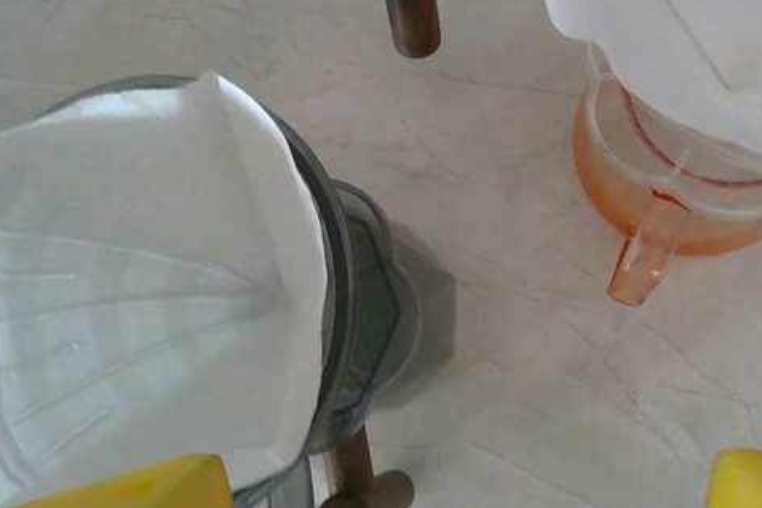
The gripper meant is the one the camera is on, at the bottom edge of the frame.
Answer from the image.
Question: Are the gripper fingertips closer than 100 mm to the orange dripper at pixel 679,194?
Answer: No.

